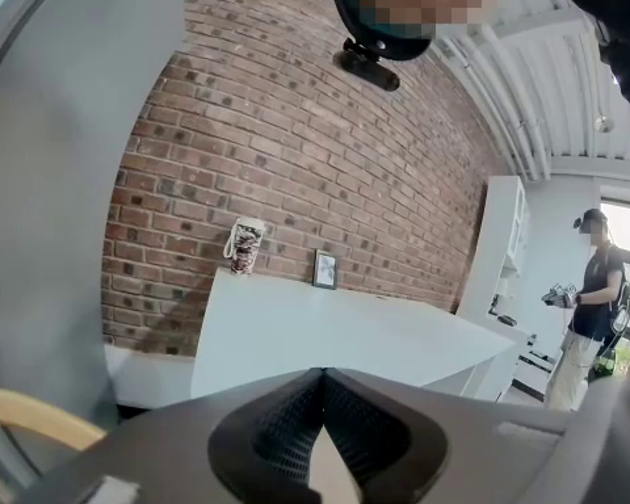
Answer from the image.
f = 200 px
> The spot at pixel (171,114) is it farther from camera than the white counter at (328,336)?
yes
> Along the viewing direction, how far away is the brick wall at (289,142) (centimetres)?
Somewhere near 69cm.
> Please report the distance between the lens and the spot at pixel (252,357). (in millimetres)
About 223mm.
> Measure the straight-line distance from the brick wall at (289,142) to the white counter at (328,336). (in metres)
~0.67m
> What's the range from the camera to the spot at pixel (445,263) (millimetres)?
Roughly 1244mm.
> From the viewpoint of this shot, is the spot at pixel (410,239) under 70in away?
yes
